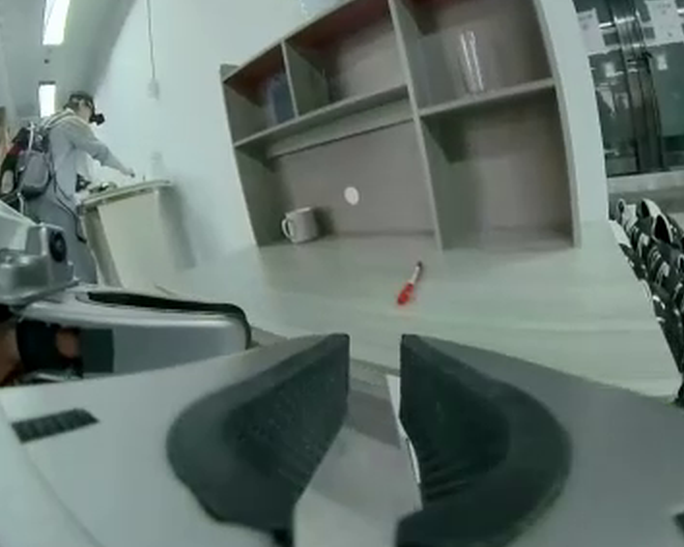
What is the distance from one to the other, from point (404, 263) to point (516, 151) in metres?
0.325

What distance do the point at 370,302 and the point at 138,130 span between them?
7.222 ft

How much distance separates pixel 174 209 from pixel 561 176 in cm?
189.6

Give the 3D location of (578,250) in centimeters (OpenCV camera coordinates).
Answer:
(37.7, -1.7, 38.2)

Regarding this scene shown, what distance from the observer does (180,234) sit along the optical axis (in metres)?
1.726

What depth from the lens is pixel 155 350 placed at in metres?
0.125

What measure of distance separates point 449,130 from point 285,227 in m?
0.523

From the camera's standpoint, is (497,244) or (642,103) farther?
(642,103)

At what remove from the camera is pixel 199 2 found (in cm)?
85.4

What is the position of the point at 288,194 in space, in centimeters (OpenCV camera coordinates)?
(-18.2, -25.8, 94.7)

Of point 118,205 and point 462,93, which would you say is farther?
point 118,205

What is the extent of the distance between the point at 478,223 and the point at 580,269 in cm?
29.3

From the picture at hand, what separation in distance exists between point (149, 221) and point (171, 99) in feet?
2.133

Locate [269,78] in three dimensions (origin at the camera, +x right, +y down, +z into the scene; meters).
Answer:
(-0.245, -0.590, 0.766)

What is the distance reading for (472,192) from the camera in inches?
22.82

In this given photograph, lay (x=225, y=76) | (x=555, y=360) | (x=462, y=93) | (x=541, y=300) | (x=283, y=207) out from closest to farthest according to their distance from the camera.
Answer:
(x=555, y=360) < (x=541, y=300) < (x=462, y=93) < (x=225, y=76) < (x=283, y=207)

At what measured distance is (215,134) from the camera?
1089 millimetres

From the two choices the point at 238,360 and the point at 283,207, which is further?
the point at 283,207

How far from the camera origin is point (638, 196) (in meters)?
1.863

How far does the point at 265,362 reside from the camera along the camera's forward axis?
89 mm

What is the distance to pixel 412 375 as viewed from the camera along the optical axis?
109mm

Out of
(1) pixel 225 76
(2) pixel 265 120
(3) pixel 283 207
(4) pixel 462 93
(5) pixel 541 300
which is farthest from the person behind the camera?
(3) pixel 283 207

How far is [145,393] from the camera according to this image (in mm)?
63
